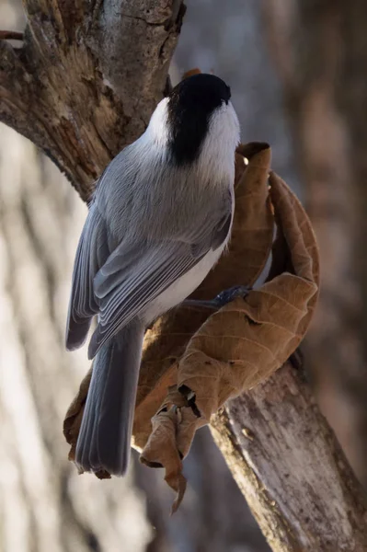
Estimate depth: the bird. A rough figure will do.

326 millimetres

Which is further into the scene, the curled leaf at (252, 322) or the point at (6, 146)?

the point at (6, 146)

Report the depth value at the point at (167, 220). A rough figure will do.

331 millimetres

For this image, determine the depth of the point at (84, 442). A rough figure will do.

297 millimetres

I'm wondering how far the bird at (149, 250) is from the curled leaf at (252, 322). A rough figure will do.

41 millimetres

Range to the point at (319, 426)? A rough figure will do.

329 millimetres

